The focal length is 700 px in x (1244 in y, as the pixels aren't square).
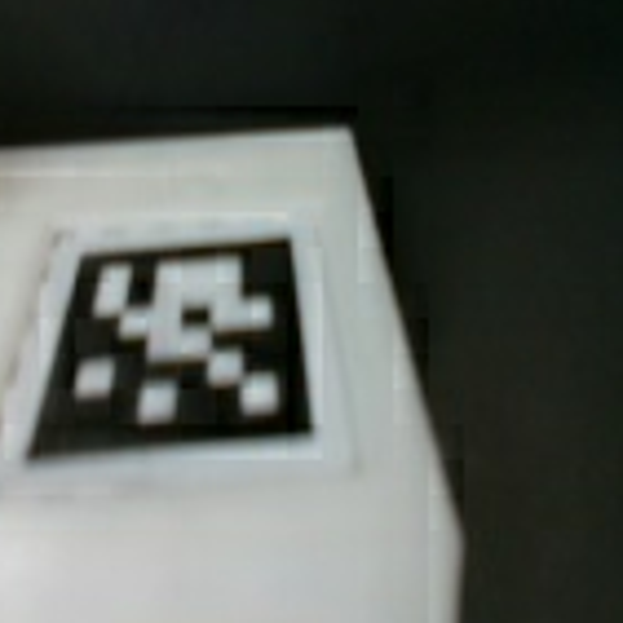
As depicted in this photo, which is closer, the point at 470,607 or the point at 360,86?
the point at 360,86

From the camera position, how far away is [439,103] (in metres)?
0.086

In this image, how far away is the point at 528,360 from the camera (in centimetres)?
9.6

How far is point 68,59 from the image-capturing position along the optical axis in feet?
0.265

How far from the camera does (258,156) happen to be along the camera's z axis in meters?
0.084

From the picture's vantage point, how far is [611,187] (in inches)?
3.58

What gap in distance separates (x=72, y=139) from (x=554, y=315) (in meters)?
0.063

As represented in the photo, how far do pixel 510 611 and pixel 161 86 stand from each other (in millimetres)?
66

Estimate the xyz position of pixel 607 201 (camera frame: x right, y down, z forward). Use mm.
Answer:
(37, -8, 91)

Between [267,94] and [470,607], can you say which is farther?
[470,607]

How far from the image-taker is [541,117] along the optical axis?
88 millimetres

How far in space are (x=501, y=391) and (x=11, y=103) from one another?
0.219 feet

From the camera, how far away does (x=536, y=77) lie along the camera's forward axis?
0.086 meters

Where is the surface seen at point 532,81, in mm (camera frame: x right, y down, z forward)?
(27, -16, 87)

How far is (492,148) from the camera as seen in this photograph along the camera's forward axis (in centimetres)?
8.8

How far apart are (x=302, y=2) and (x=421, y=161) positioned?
1.9cm

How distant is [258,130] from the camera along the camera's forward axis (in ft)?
0.279

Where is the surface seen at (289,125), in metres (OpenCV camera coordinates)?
(-0.003, -0.013, 0.085)
